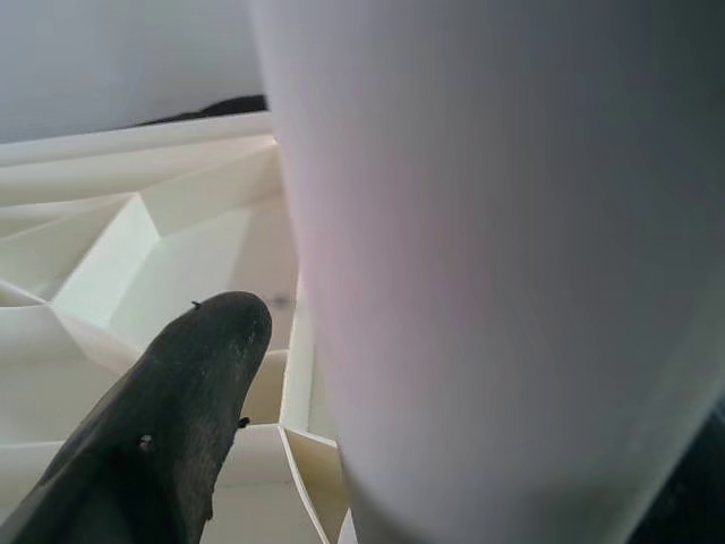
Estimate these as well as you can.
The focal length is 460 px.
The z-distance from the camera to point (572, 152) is 4.1 centimetres.
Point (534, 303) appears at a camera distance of 4.3 centimetres.
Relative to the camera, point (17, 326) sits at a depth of 20.4 centimetres.
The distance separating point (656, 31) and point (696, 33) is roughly 0.3 centimetres.
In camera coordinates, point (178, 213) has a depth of 27.9 centimetres.
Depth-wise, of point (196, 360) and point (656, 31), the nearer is point (656, 31).
